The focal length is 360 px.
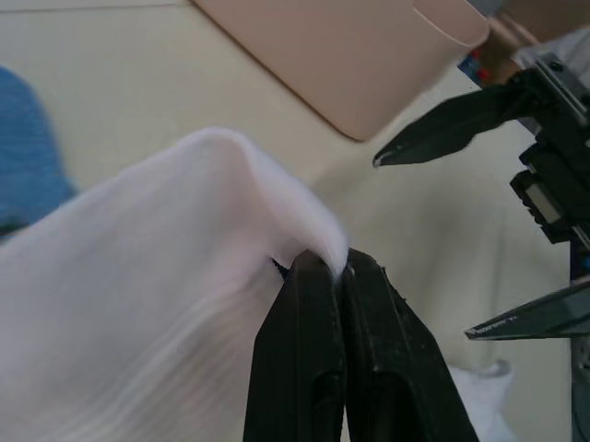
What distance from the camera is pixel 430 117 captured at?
14.7cm

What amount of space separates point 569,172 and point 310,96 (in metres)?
0.183

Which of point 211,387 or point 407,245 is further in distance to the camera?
point 407,245

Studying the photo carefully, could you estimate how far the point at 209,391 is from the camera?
111mm

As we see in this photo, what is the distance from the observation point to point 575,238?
15.0 centimetres

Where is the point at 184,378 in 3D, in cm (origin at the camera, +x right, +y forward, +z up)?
(-3.4, 10.9, -4.8)

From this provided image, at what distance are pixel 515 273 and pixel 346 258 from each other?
0.914ft

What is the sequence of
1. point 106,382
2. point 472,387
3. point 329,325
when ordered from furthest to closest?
point 472,387 > point 106,382 > point 329,325

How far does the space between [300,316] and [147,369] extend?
0.221 ft

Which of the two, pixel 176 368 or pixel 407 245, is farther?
pixel 407 245

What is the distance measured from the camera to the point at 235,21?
0.274 m

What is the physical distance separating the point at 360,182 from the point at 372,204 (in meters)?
0.020

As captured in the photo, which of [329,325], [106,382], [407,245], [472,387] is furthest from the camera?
[407,245]

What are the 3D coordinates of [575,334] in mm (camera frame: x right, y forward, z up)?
(89, 114, -36)

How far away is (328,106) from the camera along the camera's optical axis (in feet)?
0.900

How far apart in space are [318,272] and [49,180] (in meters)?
0.120

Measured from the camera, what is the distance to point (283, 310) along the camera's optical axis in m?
0.067

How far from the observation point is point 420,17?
0.207m

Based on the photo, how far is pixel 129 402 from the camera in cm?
10.3

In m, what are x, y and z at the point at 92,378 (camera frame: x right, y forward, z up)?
(-0.058, 0.102, -0.045)

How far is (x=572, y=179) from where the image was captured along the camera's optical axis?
0.144m

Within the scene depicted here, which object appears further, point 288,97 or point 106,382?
point 288,97

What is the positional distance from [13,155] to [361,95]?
20.5 centimetres
